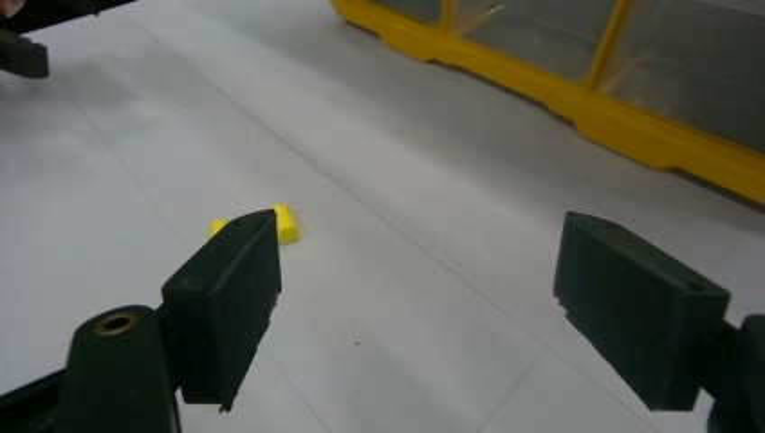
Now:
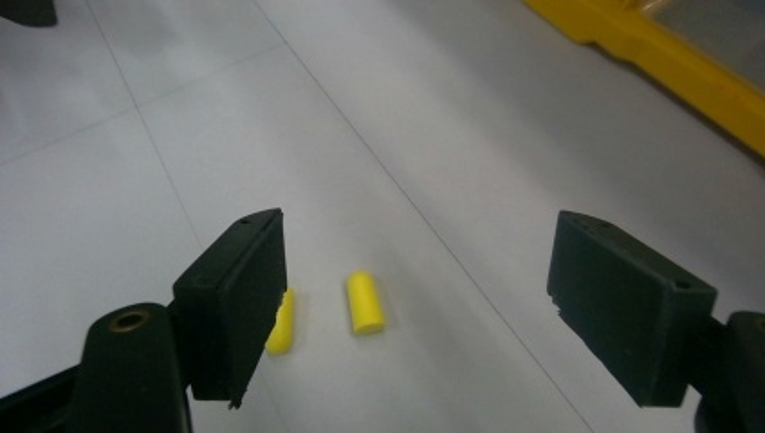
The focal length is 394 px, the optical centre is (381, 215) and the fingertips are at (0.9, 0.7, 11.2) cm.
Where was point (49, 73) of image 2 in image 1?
[32, 129]
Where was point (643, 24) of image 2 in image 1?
[455, 40]
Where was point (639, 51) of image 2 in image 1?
[458, 57]
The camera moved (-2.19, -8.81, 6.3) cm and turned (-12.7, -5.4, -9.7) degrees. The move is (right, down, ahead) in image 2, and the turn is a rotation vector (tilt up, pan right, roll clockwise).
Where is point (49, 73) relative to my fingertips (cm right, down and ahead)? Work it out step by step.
In image 1: (32, 129)
Lens distortion: small
Without the rotation = (32, 129) rotated by (12.7, 5.4, 9.7) degrees = (92, -15)
Parallax in y = -15 - 73 = -88 px
Pixels from centre = -15 - 215 = -230 px
Depth = (focal length * move down - pixels from centre * move ahead) / parallax = (394 * (-8.81) - (-230) * 6.3) / (-88) = (-3471.14 - (-1449)) / (-88) = -2022.14 / (-88) = 23.0 cm
Right of the camera: about -19.6 cm
Down from the camera: about -8.4 cm
From the fingertips = (right, down, depth) - fingertips = (-19.6, -8.4, 23.0) - (0.9, 0.7, 11.2) = (-20.5, -9.1, 11.8) cm
Between the fingers? no
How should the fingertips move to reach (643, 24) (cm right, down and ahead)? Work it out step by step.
In image 1: (455, 40)
Lens distortion: small
Without the rotation = (455, 40) rotated by (12.7, 5.4, 9.7) degrees = (549, -63)
Parallax in x = 549 - 643 = -94 px
Pixels from centre = 549 - 381 = 168 px
Depth = (focal length * move right - pixels from centre * move ahead) / parallax = (394 * (-2.19) - 168 * 6.3) / (-94) = (-862.86 - 1058.4) / (-94) = -1921.26 / (-94) = 20.4 cm
Right of the camera: about 13.7 cm
Down from the camera: about -10.1 cm
From the fingertips = (right, down, depth) - fingertips = (13.7, -10.1, 20.4) - (0.9, 0.7, 11.2) = (12.8, -10.8, 9.2) cm
Between the fingers? no
